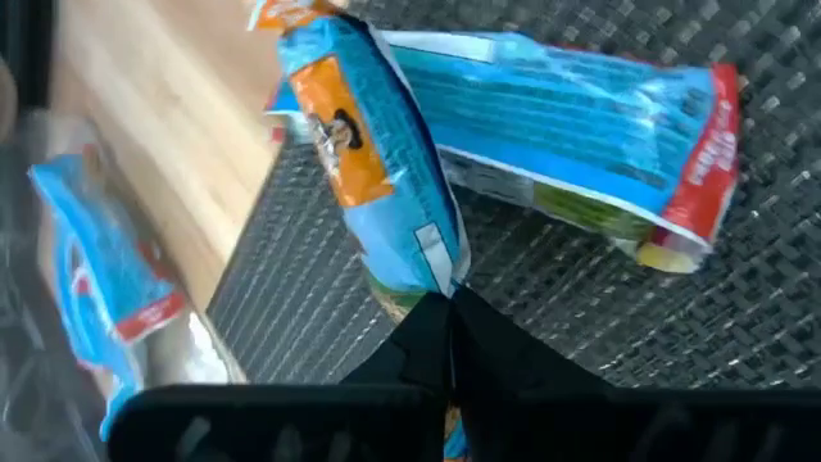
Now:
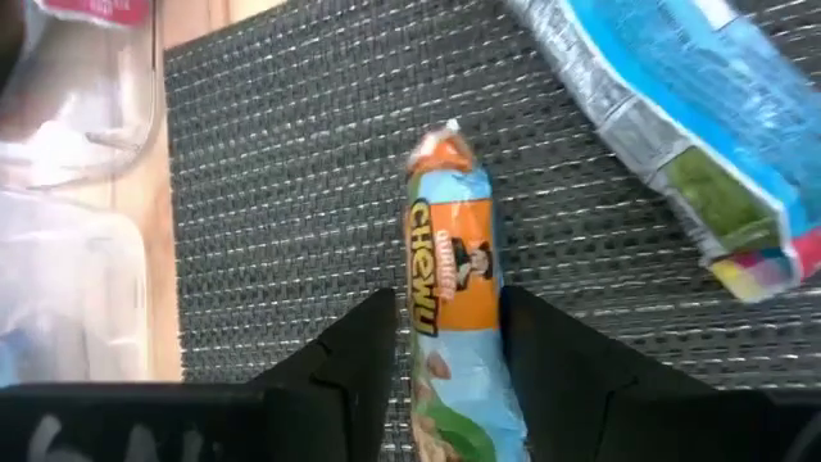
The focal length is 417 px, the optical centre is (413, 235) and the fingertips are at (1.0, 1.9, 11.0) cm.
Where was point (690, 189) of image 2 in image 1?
[564, 209]
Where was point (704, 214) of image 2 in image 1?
[589, 221]
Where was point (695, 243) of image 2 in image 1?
[608, 240]
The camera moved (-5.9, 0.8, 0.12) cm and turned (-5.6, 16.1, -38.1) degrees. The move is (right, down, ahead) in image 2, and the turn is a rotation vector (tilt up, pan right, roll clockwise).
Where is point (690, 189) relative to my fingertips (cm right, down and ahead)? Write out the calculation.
Same point in image 1: (564, 209)
Lens distortion: small
With the camera's turn undone = (564, 209) rotated by (5.6, -16.1, 38.1) degrees = (446, 230)
Parallax in x = 446 − 690 = -244 px
Pixels from centre = 446 − 413 = 33 px
Depth = (focal length × move right − pixels from centre × move ahead) / parallax = (417 × (-5.9) − 33 × 0.12) / (-244) = (-2460.3 − 3.96) / (-244) = -2464.26 / (-244) = 10.1 cm
Right of the camera = (x − centre x) × depth / focal length = (690 − 413) × 10.1 / 417 = 6.7 cm
Down from the camera = (y − centre y) × depth / focal length = (189 − 235) × 10.1 / 417 = -1.1 cm
From the fingertips = (right, down, depth) − fingertips = (6.7, -1.1, 10.1) − (1.0, 1.9, 11.0) = (5.7, -3.0, -0.9) cm
If I closed now, would that point be between the fingertips? no
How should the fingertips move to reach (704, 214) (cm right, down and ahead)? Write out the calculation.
Same point in image 1: (589, 221)
Lens distortion: small
With the camera's turn undone = (589, 221) rotated by (5.6, -16.1, 38.1) degrees = (456, 253)
Parallax in x = 456 − 704 = -248 px
Pixels from centre = 456 − 413 = 43 px
Depth = (focal length × move right − pixels from centre × move ahead) / parallax = (417 × (-5.9) − 43 × 0.12) / (-248) = (-2460.3 − 5.16) / (-248) = -2465.46 / (-248) = 9.9 cm
Right of the camera = (x − centre x) × depth / focal length = (704 − 413) × 9.9 / 417 = 6.9 cm
Down from the camera = (y − centre y) × depth / focal length = (214 − 235) × 9.9 / 417 = -0.5 cm
From the fingertips = (right, down, depth) − fingertips = (6.9, -0.5, 9.9) − (1.0, 1.9, 11.0) = (5.9, -2.4, -1.1) cm
If I closed now, would that point be between the fingertips? no
